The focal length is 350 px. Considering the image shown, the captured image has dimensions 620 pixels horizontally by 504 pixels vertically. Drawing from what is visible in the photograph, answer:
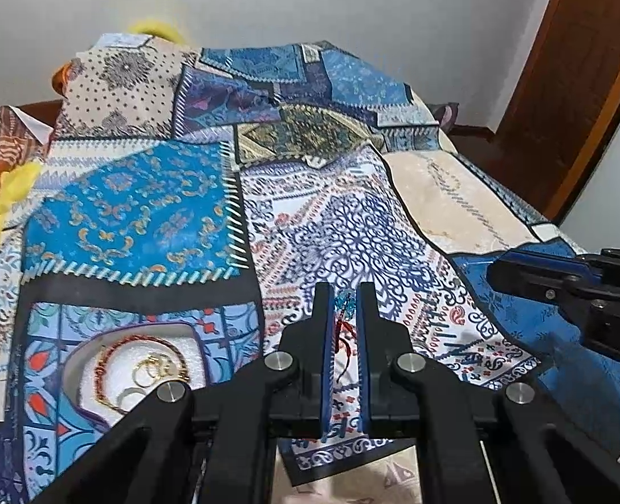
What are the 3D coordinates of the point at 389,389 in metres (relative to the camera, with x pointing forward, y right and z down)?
(0.076, 0.018, 0.033)

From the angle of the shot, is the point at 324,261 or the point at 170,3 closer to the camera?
the point at 324,261

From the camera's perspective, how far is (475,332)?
0.23 m

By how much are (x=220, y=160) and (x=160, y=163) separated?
0.08 metres

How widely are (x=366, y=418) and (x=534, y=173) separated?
7.036 feet

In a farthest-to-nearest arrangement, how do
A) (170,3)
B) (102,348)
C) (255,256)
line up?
(170,3), (255,256), (102,348)

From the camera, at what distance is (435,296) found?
0.26 meters

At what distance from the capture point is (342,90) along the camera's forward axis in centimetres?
71.5

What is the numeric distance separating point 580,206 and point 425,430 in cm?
142.4

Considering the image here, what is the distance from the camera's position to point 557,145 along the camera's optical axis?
152.8cm

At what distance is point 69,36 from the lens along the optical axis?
0.98 m

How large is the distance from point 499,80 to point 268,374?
7.931 feet

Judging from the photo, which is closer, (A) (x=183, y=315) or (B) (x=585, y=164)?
(A) (x=183, y=315)

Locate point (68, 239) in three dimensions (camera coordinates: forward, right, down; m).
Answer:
(0.259, -0.217, -0.003)

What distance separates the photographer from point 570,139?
4.675 feet

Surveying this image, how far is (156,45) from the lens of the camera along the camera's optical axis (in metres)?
0.61

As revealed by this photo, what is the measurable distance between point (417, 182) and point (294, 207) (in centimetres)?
15.2

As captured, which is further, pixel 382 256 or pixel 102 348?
pixel 382 256

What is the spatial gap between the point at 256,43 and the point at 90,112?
3.540 feet

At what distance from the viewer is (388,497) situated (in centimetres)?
14.0

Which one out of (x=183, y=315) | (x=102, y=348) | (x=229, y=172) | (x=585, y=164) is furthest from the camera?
(x=585, y=164)

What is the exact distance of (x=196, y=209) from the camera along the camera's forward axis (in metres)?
0.33

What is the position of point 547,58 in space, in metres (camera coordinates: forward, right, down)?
(1.481, 1.396, -1.115)
